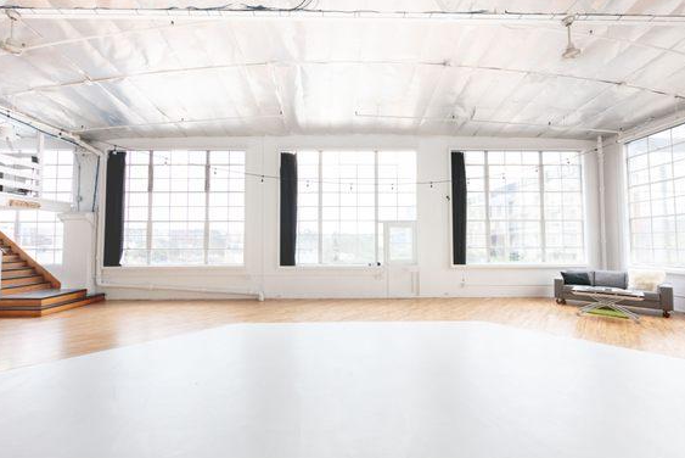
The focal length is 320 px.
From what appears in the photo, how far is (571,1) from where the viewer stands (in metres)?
3.41

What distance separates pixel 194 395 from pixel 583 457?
7.87 feet

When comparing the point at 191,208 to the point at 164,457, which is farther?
the point at 191,208

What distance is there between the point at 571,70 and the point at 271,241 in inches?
244

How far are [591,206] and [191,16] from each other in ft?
28.9

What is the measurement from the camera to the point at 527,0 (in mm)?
3407

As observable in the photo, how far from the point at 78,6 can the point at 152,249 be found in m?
5.27

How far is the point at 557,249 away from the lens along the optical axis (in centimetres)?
780

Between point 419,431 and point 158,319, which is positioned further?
point 158,319

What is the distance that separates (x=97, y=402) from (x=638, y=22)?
19.5 ft

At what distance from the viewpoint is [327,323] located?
16.0 feet

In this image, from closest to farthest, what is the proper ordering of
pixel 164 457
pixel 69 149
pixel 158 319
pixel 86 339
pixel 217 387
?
pixel 164 457 → pixel 217 387 → pixel 86 339 → pixel 158 319 → pixel 69 149

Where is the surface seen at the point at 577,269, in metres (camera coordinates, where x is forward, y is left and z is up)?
(7.31, -5.24, -0.91)

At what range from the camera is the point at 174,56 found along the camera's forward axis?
432 centimetres

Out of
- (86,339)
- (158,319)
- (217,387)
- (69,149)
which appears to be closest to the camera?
(217,387)

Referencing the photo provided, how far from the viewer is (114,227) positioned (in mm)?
7369

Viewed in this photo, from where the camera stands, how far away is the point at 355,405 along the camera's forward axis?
2.20 meters

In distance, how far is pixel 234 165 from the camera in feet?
25.4

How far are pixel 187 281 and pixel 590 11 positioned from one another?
8.02m

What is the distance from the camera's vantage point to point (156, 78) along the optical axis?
15.9 feet

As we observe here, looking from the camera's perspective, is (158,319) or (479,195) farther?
(479,195)

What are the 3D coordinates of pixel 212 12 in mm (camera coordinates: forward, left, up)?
(3268, 1309, 2167)

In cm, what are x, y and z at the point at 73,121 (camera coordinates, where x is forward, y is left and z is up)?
(634, 529, 211)
